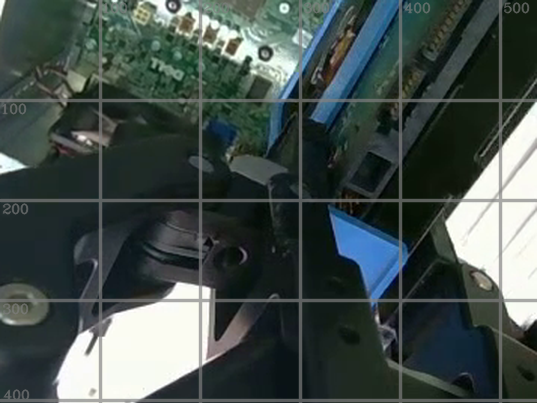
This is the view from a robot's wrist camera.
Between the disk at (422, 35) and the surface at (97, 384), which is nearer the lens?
disk at (422, 35)
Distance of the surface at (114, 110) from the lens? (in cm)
40.3
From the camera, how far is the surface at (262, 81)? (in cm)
46.2
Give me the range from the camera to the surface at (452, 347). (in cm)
11.2
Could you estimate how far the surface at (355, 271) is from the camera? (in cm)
9.9
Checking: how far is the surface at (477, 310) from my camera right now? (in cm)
11.4
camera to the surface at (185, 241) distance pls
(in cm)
11.4
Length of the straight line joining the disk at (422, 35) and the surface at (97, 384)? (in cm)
62.7
